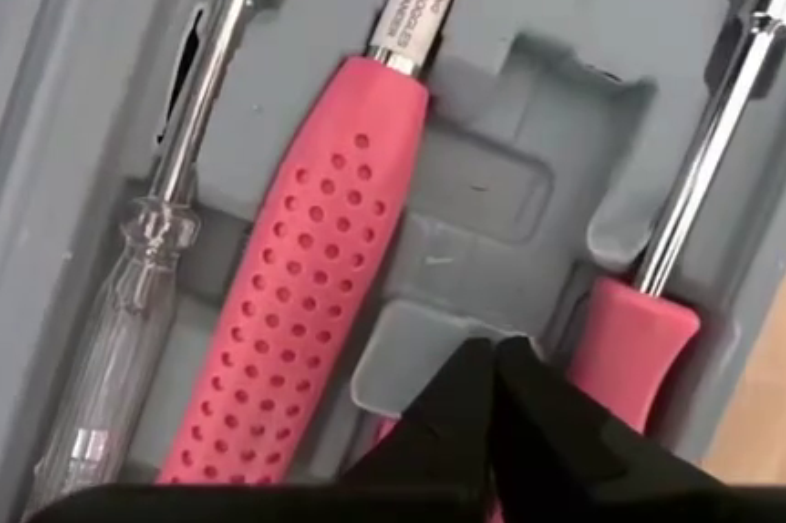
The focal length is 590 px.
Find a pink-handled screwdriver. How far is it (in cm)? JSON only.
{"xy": [641, 328], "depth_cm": 9.7}
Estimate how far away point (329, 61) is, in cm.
10.4
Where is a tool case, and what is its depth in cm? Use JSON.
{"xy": [527, 195], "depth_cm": 11.2}
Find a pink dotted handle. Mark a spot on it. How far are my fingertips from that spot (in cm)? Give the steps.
Where the fingertips would meet: at (484, 360), depth ≈ 10.9 cm
Pink dotted handle: at (334, 203), depth ≈ 10.0 cm
Ahead = object depth - fingertip depth = 10.0 - 10.9 = -0.9 cm
Right of the fingertips ≈ -2.6 cm
Down from the fingertips ≈ -2.8 cm
Distance = sqrt(ahead^2 + right^2 + down^2) = sqrt((-0.9)^2 + (-2.6)^2 + (-2.8)^2) = 3.9 cm
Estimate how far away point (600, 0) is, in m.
0.104
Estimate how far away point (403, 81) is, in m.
0.100
